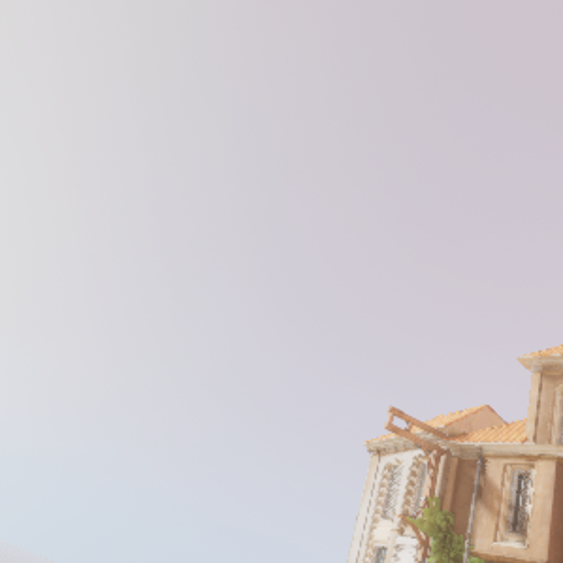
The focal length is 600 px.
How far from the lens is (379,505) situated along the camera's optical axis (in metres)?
29.4

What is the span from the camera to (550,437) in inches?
965

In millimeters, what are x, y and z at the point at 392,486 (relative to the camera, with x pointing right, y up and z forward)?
(5213, -10123, 29061)

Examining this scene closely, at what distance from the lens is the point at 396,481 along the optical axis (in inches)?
1150

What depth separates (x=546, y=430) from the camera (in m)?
24.8

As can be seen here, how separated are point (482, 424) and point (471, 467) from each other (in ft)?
12.5

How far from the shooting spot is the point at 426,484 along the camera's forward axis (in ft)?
85.2

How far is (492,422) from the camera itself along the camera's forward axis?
98.4 ft

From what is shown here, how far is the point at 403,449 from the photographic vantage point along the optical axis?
29.6 metres

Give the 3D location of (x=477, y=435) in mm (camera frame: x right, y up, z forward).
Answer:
(8264, -6855, 26454)

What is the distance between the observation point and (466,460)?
26.3 m

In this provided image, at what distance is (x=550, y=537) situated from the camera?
2188 centimetres

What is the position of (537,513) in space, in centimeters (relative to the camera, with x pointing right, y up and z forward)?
(929, -871, 2262)

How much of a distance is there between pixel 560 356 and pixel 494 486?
19.6 feet
